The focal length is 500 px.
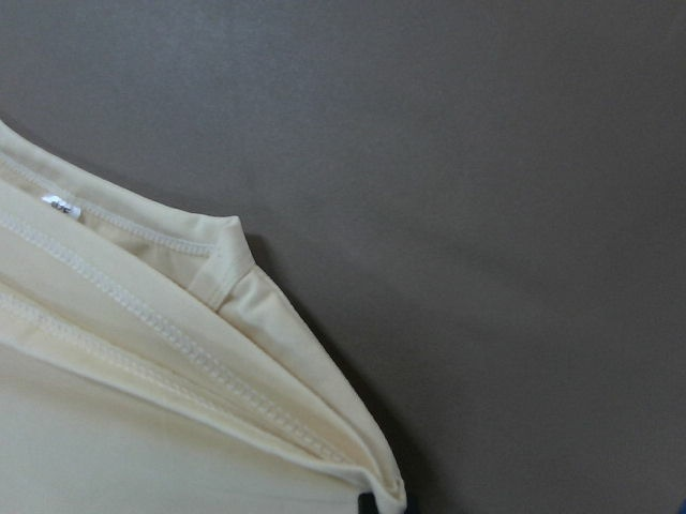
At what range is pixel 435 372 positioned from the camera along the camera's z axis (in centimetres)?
18.2

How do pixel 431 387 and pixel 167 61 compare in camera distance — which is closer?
pixel 431 387

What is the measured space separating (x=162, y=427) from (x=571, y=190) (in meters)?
0.177

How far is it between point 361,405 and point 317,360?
23 mm

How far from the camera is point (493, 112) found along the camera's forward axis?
18.3cm

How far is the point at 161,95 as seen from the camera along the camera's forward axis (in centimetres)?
21.2

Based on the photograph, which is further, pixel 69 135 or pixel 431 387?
pixel 69 135

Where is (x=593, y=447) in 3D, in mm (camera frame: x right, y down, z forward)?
(86, 66, 170)

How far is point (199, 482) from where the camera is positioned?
0.186 meters

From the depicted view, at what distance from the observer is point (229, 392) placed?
18.4 centimetres

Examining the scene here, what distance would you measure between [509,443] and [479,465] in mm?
13

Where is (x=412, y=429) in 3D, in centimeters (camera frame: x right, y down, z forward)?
(2.5, 6.4, 18.3)

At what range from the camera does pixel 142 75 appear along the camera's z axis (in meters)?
0.214

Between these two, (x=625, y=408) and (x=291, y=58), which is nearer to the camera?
(x=625, y=408)

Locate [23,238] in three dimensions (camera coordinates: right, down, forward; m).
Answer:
(-0.140, -0.008, 0.216)

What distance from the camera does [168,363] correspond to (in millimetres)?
193

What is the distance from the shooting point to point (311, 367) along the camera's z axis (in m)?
0.182

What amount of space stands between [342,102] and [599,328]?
0.413 ft

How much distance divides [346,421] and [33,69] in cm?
21.0

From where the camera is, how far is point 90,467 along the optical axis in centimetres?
20.3

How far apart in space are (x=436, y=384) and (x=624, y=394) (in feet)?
0.207
